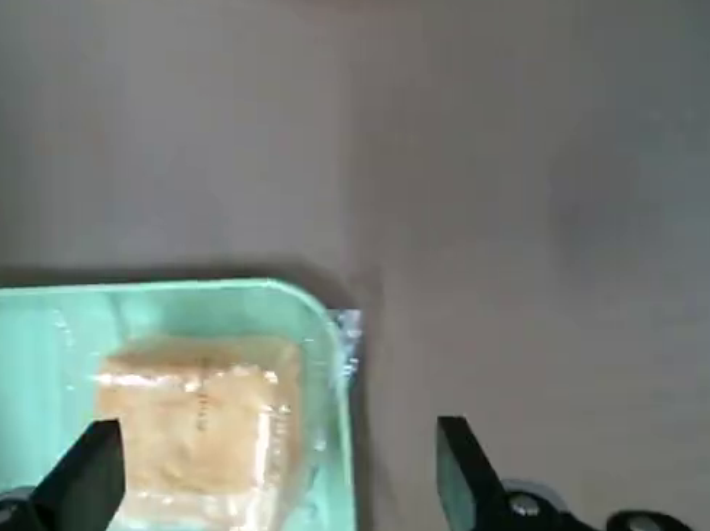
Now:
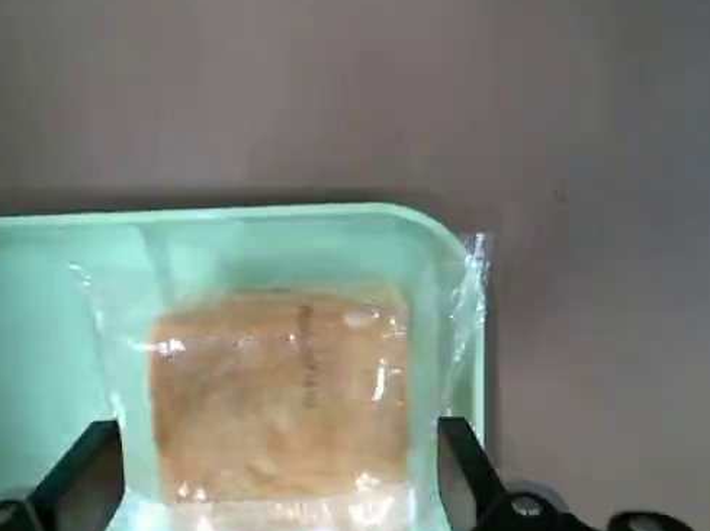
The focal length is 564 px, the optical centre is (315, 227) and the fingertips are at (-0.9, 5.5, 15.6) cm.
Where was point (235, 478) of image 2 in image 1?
[152, 478]
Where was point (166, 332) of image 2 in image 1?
[110, 371]
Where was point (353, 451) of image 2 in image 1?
[234, 464]
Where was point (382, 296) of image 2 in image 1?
[266, 349]
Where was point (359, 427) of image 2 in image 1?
[239, 446]
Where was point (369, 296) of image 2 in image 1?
[256, 349]
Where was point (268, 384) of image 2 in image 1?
[177, 412]
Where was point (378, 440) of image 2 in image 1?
[251, 457]
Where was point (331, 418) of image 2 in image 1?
[220, 439]
